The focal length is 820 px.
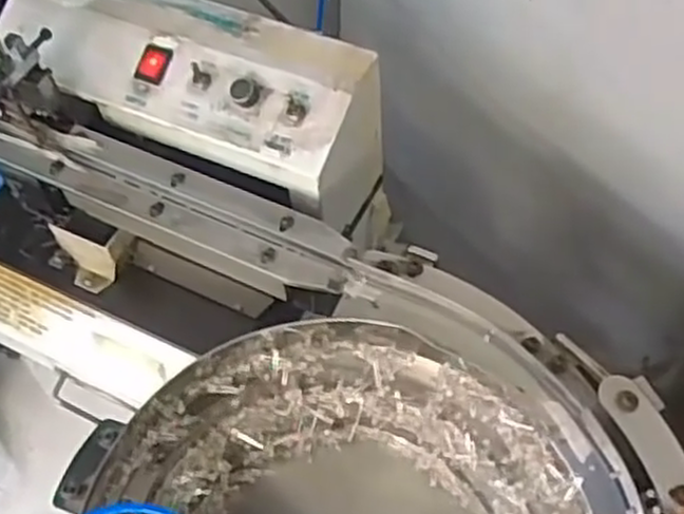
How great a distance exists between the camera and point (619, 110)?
820 mm

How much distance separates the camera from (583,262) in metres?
1.02

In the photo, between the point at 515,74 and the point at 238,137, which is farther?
the point at 515,74

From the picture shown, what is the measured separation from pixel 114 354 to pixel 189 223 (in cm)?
19.0

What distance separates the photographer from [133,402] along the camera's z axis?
782 millimetres

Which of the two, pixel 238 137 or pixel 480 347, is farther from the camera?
pixel 238 137

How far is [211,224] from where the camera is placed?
2.084 ft

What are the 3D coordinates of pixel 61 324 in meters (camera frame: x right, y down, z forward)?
(-0.263, 0.063, 0.762)

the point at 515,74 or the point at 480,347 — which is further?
the point at 515,74

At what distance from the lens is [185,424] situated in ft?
1.85

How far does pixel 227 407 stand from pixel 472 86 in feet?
1.70

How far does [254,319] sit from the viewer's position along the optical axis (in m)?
0.71

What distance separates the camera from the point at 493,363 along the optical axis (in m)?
0.58

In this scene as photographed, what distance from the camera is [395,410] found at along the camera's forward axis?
0.61 metres

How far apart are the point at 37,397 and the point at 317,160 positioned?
0.43 metres

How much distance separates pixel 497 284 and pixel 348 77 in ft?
2.03

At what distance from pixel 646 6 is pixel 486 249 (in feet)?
1.61

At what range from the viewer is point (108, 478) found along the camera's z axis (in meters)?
0.54

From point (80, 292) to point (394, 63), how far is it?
0.54m

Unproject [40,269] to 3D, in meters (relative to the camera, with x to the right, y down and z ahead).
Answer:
(-0.279, 0.012, 0.754)

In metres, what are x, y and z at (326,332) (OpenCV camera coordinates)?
(-0.011, 0.056, 0.599)

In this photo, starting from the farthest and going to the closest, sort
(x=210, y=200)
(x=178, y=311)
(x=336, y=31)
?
1. (x=336, y=31)
2. (x=178, y=311)
3. (x=210, y=200)

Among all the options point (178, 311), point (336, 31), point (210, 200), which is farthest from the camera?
point (336, 31)
